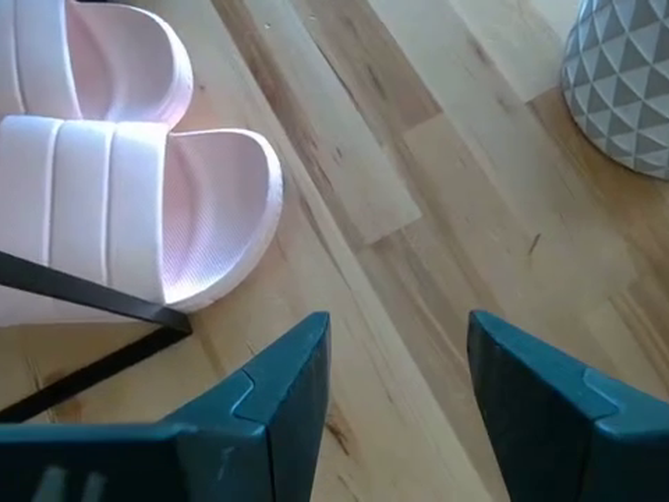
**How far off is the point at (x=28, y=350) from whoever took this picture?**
approx. 25.4cm

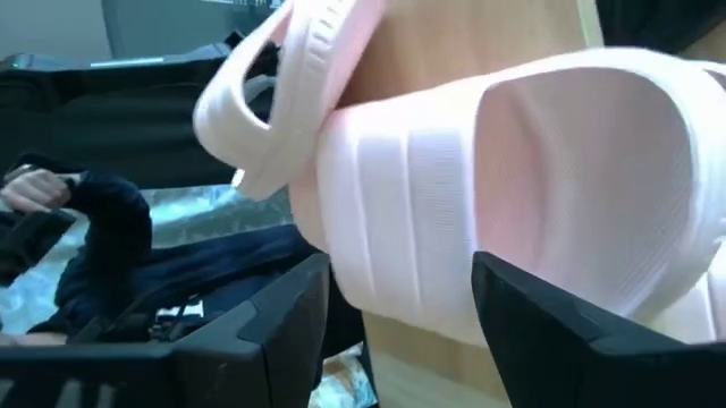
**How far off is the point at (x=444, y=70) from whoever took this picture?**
approx. 17.0cm

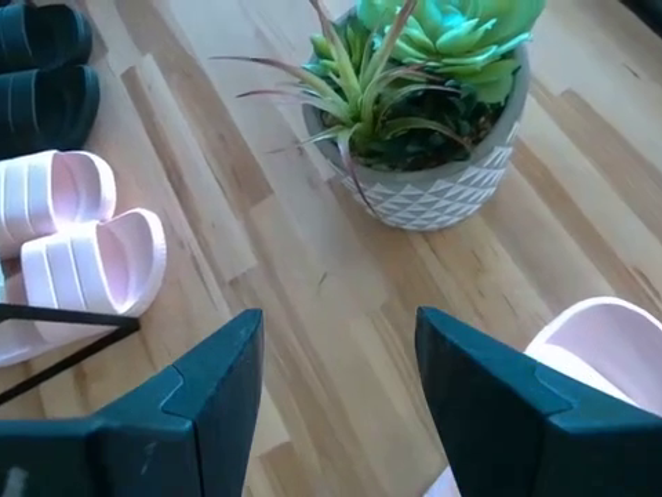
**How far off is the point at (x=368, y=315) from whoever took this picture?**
approx. 36.8cm

